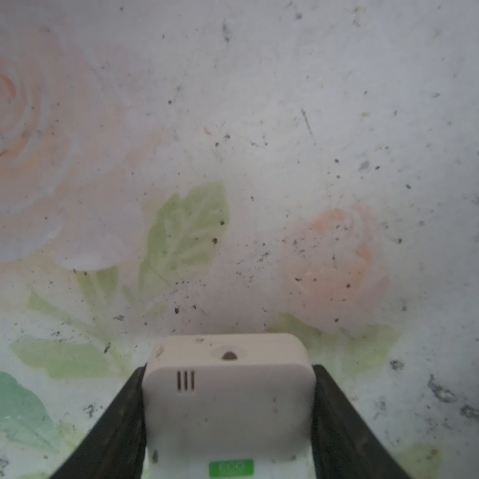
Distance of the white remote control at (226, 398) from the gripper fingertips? 1.6 cm.
